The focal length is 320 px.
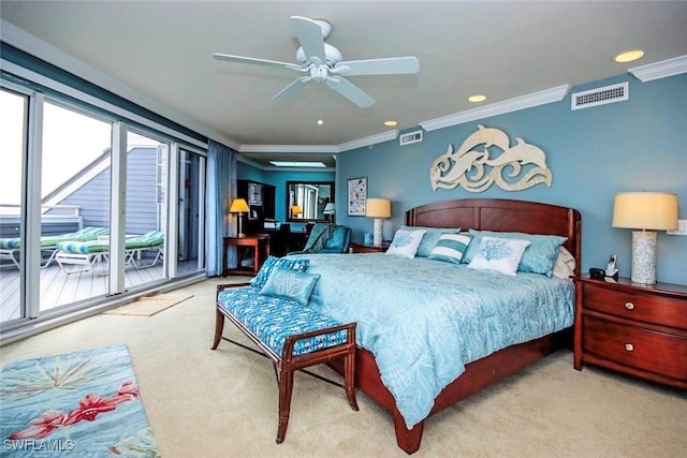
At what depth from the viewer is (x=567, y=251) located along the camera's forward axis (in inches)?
121

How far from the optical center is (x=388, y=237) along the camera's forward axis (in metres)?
5.34

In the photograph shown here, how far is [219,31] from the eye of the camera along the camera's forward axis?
2395 millimetres

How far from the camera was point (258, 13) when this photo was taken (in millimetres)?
2160

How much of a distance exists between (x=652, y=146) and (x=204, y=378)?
4.05 meters

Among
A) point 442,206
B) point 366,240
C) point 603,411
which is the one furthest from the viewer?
point 366,240

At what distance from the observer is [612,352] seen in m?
2.44

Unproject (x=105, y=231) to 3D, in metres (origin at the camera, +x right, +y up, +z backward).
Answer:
(-3.69, -0.03, -5.03)

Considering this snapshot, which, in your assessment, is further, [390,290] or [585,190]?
[585,190]

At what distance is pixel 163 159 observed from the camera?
495 centimetres

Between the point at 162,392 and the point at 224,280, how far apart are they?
12.0ft

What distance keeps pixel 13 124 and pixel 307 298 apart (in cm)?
307

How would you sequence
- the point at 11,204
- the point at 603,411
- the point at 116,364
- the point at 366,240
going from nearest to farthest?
1. the point at 603,411
2. the point at 116,364
3. the point at 11,204
4. the point at 366,240

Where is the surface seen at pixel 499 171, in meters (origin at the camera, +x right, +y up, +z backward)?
(1.82, 0.67, -3.77)

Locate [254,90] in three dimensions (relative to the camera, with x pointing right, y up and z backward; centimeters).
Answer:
(-97, 152, -356)

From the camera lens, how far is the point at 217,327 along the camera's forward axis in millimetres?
2799

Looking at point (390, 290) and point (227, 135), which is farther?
point (227, 135)

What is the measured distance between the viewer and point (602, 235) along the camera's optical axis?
302 cm

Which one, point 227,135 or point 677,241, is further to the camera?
point 227,135

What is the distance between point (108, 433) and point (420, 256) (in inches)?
120

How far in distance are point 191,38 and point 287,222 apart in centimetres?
624

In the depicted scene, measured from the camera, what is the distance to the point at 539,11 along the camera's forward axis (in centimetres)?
205

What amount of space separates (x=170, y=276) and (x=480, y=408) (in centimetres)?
464
